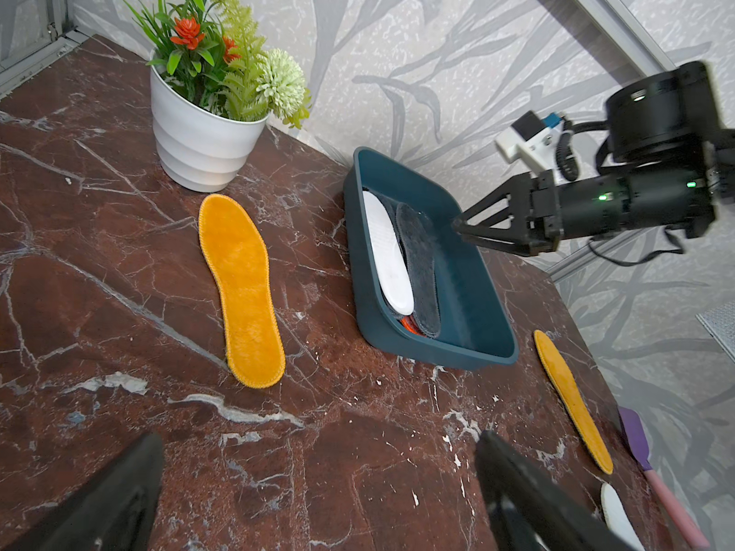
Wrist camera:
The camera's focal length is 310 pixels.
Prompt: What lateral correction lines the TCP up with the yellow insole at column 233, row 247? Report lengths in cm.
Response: left by 10.6 cm

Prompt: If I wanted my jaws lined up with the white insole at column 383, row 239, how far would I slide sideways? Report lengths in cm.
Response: right by 9.1 cm

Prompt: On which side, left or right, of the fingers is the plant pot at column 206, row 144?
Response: left

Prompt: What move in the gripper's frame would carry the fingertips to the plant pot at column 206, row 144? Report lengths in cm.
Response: left by 12.4 cm; up by 5.4 cm; forward by 29.2 cm

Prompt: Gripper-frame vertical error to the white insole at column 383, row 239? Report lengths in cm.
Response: down by 7.6 cm

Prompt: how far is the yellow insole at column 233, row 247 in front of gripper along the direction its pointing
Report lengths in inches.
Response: around 11.1 in

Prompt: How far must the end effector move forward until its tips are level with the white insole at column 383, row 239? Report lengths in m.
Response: around 0.365 m

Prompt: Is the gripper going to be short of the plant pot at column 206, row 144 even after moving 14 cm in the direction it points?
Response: yes

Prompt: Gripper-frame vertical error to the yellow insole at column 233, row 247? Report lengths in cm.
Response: down by 5.3 cm

